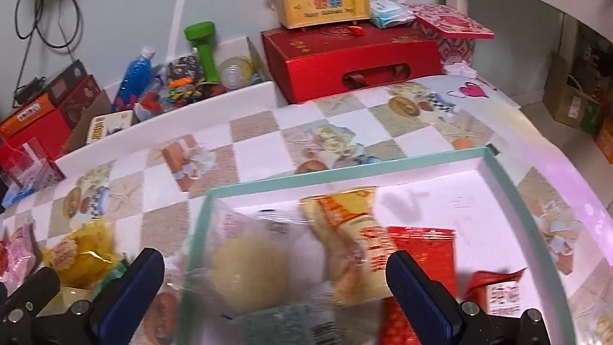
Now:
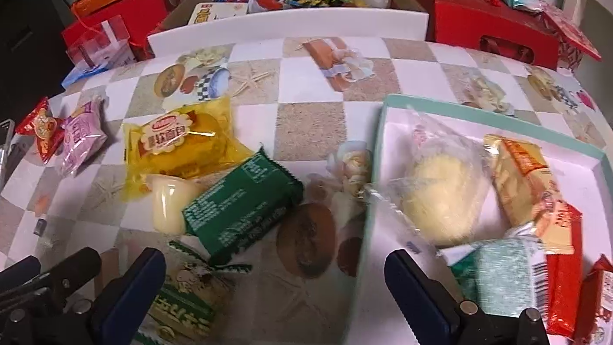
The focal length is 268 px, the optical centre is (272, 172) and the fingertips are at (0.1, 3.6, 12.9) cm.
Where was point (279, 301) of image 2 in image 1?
out of view
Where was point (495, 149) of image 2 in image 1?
[311, 208]
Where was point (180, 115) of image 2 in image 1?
[70, 240]
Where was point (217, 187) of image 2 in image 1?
[98, 291]
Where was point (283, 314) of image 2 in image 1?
out of view
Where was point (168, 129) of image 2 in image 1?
[64, 252]
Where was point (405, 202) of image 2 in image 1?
[208, 285]
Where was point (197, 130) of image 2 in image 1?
[81, 251]
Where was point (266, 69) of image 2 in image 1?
[134, 183]
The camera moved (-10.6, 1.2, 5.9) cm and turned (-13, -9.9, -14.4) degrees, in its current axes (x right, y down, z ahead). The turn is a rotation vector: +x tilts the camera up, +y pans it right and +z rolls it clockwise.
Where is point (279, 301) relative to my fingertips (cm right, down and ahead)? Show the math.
In image 1: out of view, so can't triangulate
Depth ≈ 14.8 cm
Right of the camera ≈ 0.4 cm
Down from the camera ≈ 7.7 cm
From the fingertips = (right, down, depth) − fingertips = (0.4, 7.7, 14.8) − (0.1, 3.6, 12.9) = (0.3, 4.1, 1.9) cm
Between the fingers? no
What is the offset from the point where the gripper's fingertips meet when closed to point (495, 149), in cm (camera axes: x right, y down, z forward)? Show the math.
In image 1: (311, 208)
Lens distortion: too large to triangulate
Depth ≈ 15.3 cm
Right of the camera ≈ 17.2 cm
Down from the camera ≈ -1.8 cm
From the fingertips = (right, down, depth) − fingertips = (17.2, -1.8, 15.3) − (0.1, 3.6, 12.9) = (17.1, -5.4, 2.4) cm
Between the fingers? no
